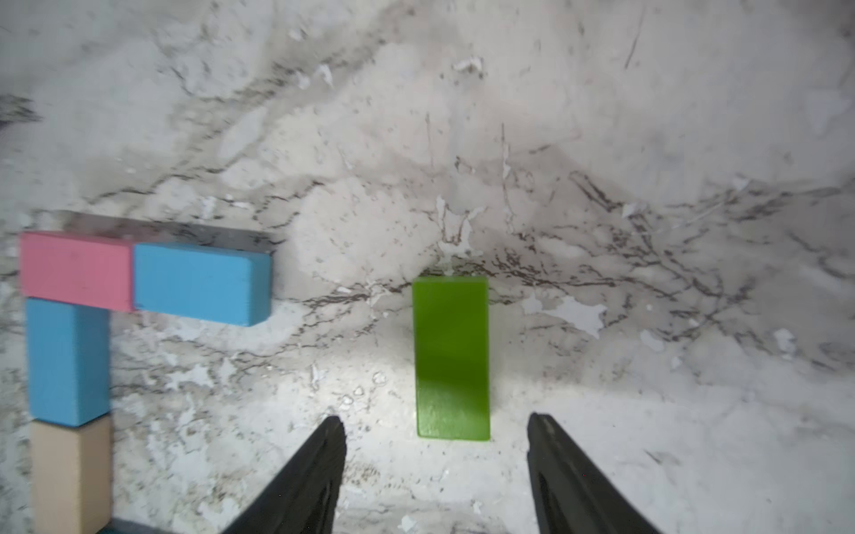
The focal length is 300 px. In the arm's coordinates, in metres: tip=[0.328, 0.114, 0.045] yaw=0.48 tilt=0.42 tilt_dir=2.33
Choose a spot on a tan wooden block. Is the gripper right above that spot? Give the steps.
Tan wooden block: at (78, 446)
Spot straight below the gripper: (438, 398)
Offset right in the picture ≈ -0.175 m
Offset up in the picture ≈ -0.037 m
Picture right, in the arm's axes = (cos(yaw), sin(yaw)) = (cos(0.48), sin(0.48)) = (0.887, 0.462)
Picture up, in the arm's axes = (-sin(yaw), cos(yaw)) = (-0.462, 0.887)
Move = offset right × picture right + offset up × picture up = -0.175 × (0.887, 0.462) + (-0.037) × (-0.462, 0.887) = (-0.138, -0.114) m
Target = tip + move = (0.328, 0.114) + (-0.138, -0.114) = (0.190, 0.000) m
Distance to move = √((-0.138)² + (-0.114)²) = 0.179 m
Lined up (within 0.02 m)? 0.179 ≥ 0.02, so no
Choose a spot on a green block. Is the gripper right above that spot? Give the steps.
Green block: at (449, 299)
Spot straight below the gripper: (438, 398)
Offset right in the picture ≈ 0.005 m
Offset up in the picture ≈ 0.037 m
Picture right, in the arm's axes = (cos(yaw), sin(yaw)) = (cos(0.48), sin(0.48)) = (0.887, 0.462)
Picture up, in the arm's axes = (-sin(yaw), cos(yaw)) = (-0.462, 0.887)
Move = offset right × picture right + offset up × picture up = 0.005 × (0.887, 0.462) + 0.037 × (-0.462, 0.887) = (-0.013, 0.035) m
Target = tip + move = (0.328, 0.114) + (-0.013, 0.035) = (0.315, 0.149) m
Distance to move = √((-0.013)² + 0.035²) = 0.037 m
Lined up (within 0.02 m)? 0.037 ≥ 0.02, so no
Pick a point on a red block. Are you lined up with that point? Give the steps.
Red block: at (75, 269)
Spot straight below the gripper: (438, 398)
Offset right in the picture ≈ -0.165 m
Offset up in the picture ≈ 0.044 m
Picture right, in the arm's axes = (cos(yaw), sin(yaw)) = (cos(0.48), sin(0.48)) = (0.887, 0.462)
Picture up, in the arm's axes = (-sin(yaw), cos(yaw)) = (-0.462, 0.887)
Move = offset right × picture right + offset up × picture up = -0.165 × (0.887, 0.462) + 0.044 × (-0.462, 0.887) = (-0.167, -0.037) m
Target = tip + move = (0.328, 0.114) + (-0.167, -0.037) = (0.161, 0.077) m
Distance to move = √((-0.167)² + (-0.037)²) = 0.171 m
Lined up (within 0.02 m)? 0.171 ≥ 0.02, so no
